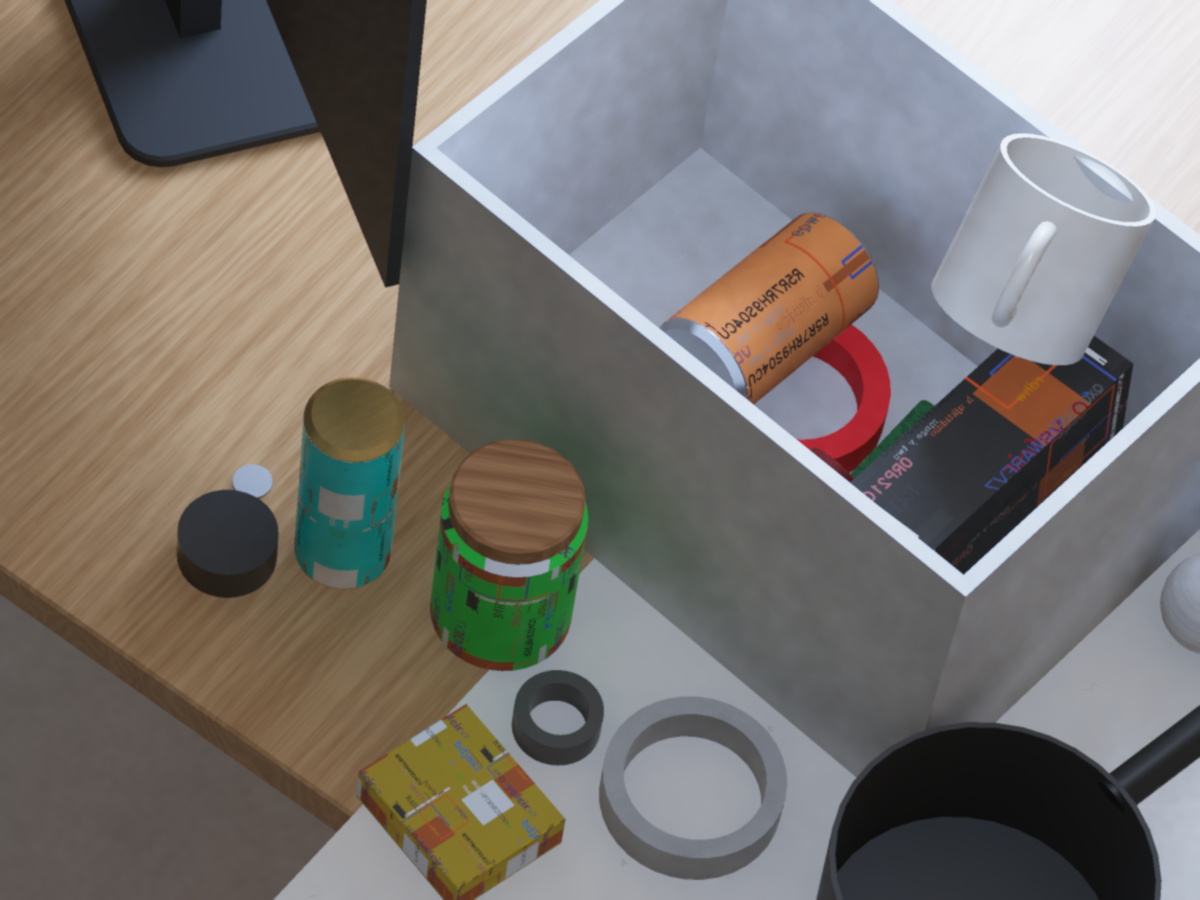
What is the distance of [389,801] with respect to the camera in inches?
92.61

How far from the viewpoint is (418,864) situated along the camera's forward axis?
7.734 feet

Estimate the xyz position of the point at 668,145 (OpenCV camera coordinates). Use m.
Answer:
(0.039, -0.175, 2.600)

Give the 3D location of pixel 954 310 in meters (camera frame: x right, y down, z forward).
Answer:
(0.185, -0.073, 2.353)

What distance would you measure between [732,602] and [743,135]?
330 mm

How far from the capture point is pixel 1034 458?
236.8 centimetres

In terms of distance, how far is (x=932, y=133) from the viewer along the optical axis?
246.6 cm

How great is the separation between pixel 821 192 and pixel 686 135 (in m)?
0.090

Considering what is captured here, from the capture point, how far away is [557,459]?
2.367 metres

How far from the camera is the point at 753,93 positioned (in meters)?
2.567

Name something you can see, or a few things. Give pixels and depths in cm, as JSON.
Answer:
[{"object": "mug", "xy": [1040, 252], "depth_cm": 229.1}, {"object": "box", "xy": [460, 807], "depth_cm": 235.4}]

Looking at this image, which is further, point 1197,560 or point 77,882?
point 77,882

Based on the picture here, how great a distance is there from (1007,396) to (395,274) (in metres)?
0.332

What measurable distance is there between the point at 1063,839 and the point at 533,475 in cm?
34.0

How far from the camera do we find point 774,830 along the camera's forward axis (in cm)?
238.6

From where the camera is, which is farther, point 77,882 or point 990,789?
point 77,882

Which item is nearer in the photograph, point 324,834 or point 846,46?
point 846,46

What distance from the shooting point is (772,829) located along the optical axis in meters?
2.376
